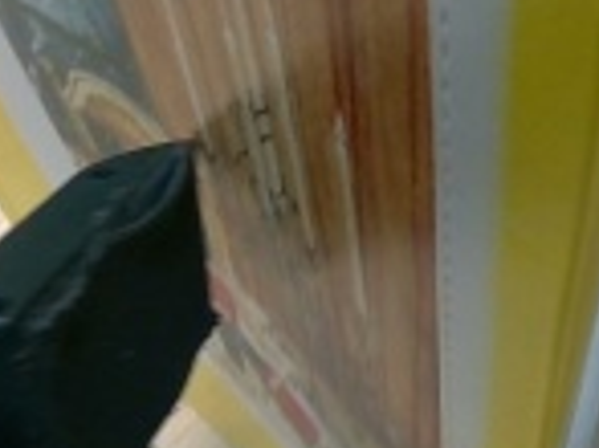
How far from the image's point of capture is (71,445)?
7.7cm

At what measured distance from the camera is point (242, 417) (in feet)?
0.563

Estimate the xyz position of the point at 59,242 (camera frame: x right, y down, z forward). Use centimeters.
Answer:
(-2.1, 0.2, 8.5)

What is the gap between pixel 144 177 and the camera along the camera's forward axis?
0.317 ft

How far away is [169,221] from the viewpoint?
0.309ft

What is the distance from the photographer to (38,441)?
2.96 inches

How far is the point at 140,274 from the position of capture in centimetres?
8.9

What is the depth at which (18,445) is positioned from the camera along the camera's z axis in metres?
0.075

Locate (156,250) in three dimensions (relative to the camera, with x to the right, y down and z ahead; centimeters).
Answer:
(-1.3, 0.3, 9.2)

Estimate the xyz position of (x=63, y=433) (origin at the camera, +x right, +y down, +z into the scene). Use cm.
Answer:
(-1.8, 1.7, 7.6)

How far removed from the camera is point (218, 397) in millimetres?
178

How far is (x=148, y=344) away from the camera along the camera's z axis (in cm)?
9.0
